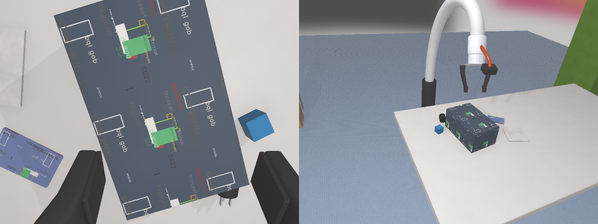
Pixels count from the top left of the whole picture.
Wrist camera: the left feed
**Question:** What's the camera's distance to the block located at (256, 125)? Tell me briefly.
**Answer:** Depth: 29.8 centimetres.

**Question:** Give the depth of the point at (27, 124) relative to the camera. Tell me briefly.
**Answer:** Somewhere near 32.3 centimetres.

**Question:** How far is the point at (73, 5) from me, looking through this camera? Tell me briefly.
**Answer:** Estimated at 29.5 centimetres.

